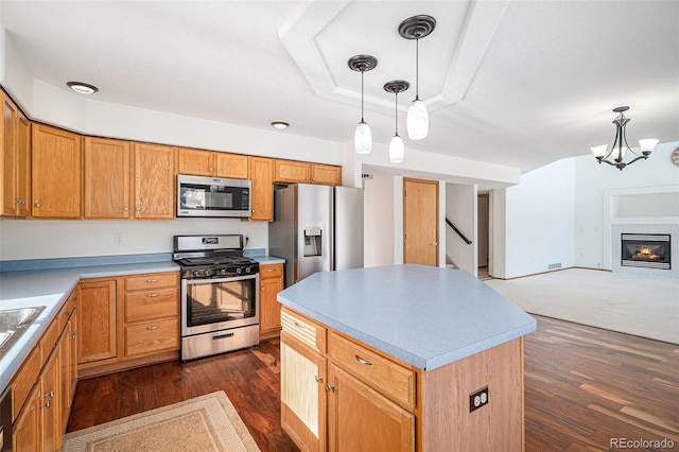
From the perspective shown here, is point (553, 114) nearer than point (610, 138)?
Yes

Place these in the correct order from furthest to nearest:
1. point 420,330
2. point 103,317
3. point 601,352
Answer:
1. point 601,352
2. point 103,317
3. point 420,330

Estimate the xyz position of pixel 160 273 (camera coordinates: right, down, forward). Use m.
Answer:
(-1.60, 0.42, 2.99)

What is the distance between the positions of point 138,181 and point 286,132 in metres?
1.61

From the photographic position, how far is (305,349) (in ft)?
5.59

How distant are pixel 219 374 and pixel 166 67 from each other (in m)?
2.42

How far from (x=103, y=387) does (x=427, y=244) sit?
4.87 meters

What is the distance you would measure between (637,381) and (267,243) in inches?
146

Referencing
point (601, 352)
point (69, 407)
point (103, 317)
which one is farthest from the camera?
point (601, 352)

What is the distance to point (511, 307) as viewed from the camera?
1.60 metres

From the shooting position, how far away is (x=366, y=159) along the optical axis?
166 inches

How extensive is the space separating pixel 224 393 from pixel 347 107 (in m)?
2.57

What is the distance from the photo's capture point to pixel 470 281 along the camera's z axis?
7.44 ft

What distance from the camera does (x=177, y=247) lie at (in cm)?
347

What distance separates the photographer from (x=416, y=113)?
5.90 feet

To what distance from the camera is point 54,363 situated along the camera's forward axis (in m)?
1.65

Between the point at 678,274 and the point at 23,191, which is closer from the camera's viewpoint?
the point at 23,191

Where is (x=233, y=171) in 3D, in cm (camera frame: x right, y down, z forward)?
(-113, -59, 359)

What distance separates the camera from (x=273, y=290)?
3.61 m

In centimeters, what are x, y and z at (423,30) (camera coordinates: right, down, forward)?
(46, -107, 183)

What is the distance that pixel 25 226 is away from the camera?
112 inches

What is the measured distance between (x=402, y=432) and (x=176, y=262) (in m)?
2.89
